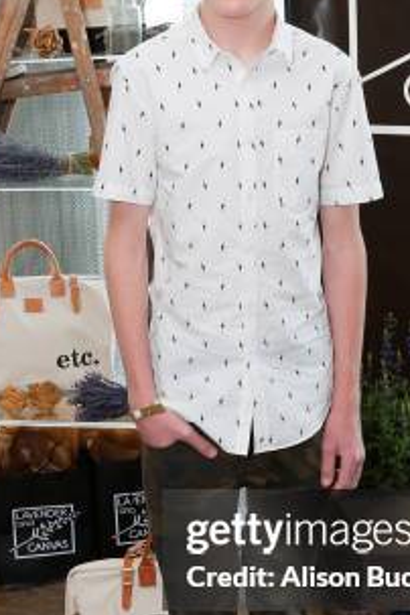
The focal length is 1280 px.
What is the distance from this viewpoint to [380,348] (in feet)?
10.0

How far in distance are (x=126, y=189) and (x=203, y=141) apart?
0.43 ft

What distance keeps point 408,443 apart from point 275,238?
1.13m

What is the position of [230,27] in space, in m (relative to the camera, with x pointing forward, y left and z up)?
(1.81, -0.04, 0.39)

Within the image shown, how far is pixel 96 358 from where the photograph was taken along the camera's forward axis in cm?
300

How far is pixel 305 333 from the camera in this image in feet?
6.21

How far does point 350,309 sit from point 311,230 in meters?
0.14

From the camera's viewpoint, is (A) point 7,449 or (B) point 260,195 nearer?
(B) point 260,195

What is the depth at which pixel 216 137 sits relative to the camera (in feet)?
5.92

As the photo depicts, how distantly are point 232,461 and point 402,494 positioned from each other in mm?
1073

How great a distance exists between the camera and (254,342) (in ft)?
6.10

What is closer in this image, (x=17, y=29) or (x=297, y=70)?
(x=297, y=70)

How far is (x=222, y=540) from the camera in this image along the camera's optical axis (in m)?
2.07

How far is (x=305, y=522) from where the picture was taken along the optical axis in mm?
2107

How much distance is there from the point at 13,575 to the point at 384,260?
1173 mm

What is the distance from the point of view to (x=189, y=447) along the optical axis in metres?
1.90

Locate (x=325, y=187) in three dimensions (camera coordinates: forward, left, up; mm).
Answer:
(1891, -178, 177)

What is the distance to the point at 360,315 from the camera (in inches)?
76.9

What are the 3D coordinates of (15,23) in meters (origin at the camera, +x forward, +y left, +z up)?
(2.83, 0.41, 0.62)

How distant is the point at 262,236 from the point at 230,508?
1.47 feet

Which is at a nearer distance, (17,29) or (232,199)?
(232,199)
